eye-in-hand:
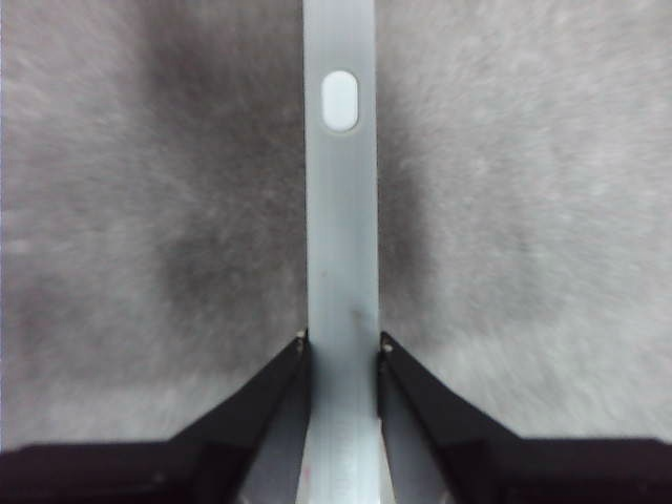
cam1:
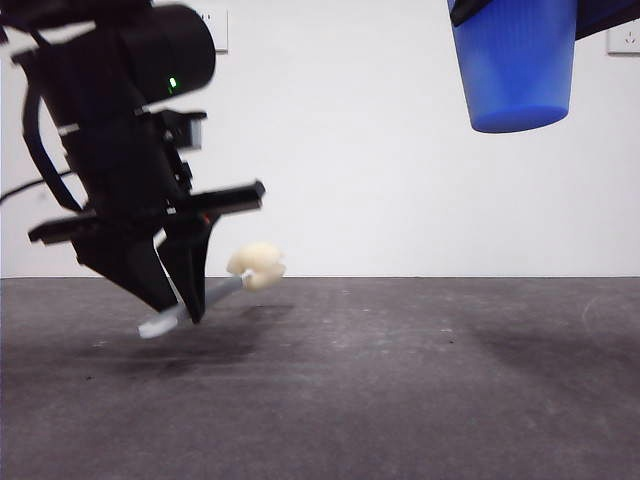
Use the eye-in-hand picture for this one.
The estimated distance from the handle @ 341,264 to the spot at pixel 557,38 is 6 in.
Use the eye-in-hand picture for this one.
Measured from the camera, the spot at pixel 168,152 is 7 in away.
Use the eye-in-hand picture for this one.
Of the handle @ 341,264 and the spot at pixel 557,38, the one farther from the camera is the spot at pixel 557,38.
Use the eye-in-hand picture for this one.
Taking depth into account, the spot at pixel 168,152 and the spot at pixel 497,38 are 6 in apart.
